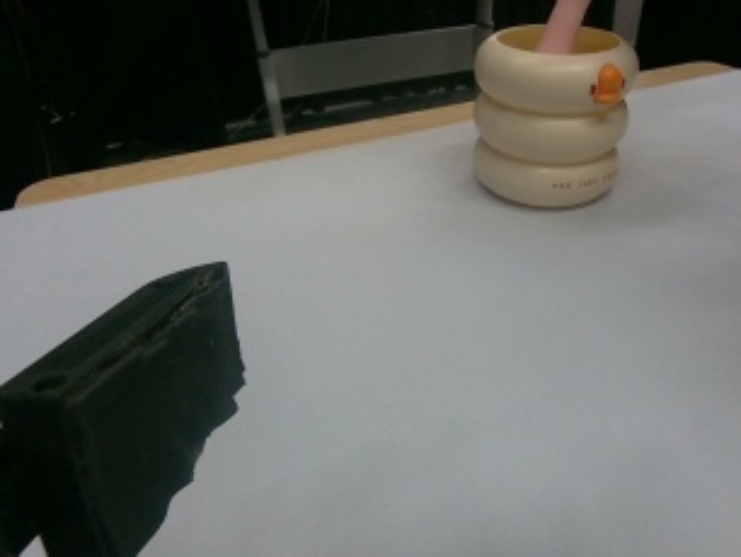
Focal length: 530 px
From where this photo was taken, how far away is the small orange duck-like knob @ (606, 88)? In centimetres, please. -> 30.3 centimetres
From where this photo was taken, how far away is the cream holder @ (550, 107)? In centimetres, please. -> 31.2 centimetres
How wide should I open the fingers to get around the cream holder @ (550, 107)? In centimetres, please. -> 9.5 centimetres
